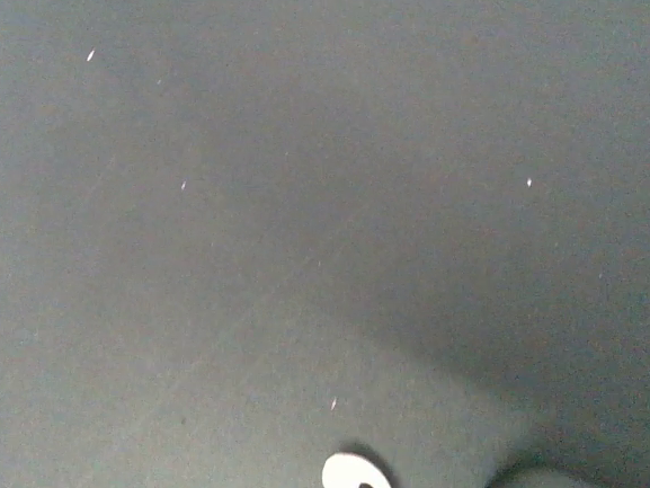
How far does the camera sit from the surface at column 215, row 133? 25.2 cm
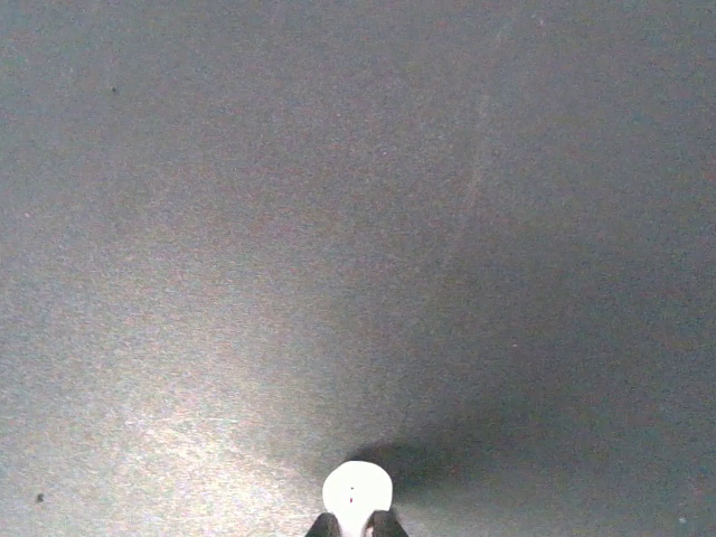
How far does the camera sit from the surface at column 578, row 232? 11.9 cm
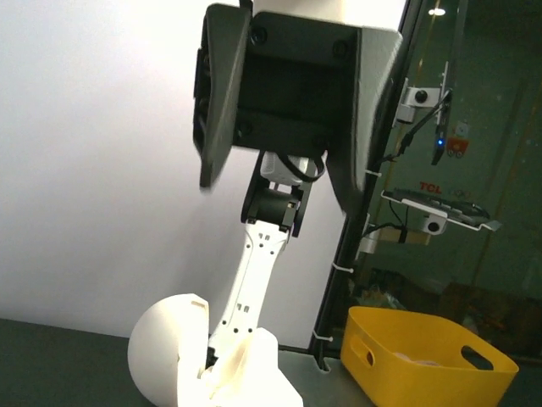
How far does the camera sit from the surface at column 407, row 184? 280.0 cm
